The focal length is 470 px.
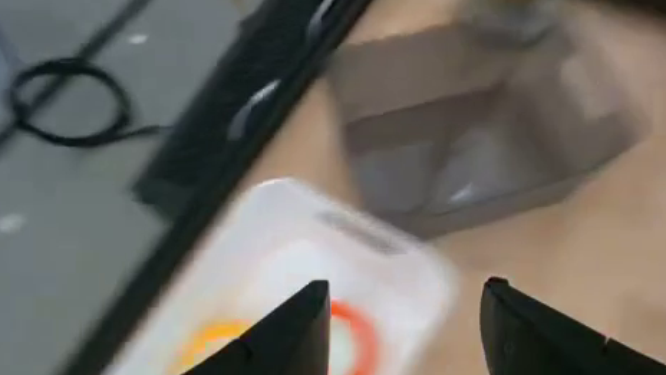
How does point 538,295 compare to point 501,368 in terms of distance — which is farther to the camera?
point 538,295

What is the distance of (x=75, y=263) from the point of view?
131.2cm

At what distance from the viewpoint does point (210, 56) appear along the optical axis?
1.64 metres

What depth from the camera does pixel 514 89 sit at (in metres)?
0.40

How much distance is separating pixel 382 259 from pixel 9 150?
1.60 metres

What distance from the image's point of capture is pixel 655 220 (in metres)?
0.34

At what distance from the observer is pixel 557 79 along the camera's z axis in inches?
15.48

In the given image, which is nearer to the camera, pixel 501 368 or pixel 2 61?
pixel 501 368

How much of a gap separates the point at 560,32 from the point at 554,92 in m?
0.06

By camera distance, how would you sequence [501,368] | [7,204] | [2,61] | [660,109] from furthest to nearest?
1. [2,61]
2. [7,204]
3. [660,109]
4. [501,368]

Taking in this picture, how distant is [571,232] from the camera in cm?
33.9

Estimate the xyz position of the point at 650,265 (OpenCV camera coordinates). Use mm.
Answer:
(233, 57, 324)

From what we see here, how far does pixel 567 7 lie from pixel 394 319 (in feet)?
1.13

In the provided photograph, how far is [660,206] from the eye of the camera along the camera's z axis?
0.34m

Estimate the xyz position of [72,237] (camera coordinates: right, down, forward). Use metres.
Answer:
(-0.739, 0.144, 1.348)

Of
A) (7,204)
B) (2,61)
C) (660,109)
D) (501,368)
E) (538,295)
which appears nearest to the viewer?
(501,368)

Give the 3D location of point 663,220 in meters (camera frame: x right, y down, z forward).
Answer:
(0.253, 0.025, 0.338)

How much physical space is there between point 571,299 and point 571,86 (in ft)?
0.60

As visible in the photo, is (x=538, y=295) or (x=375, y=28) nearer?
(x=538, y=295)

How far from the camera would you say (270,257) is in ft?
1.10

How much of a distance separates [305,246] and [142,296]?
11.7 cm

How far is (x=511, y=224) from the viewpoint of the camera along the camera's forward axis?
0.34 meters

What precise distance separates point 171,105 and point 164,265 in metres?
1.33
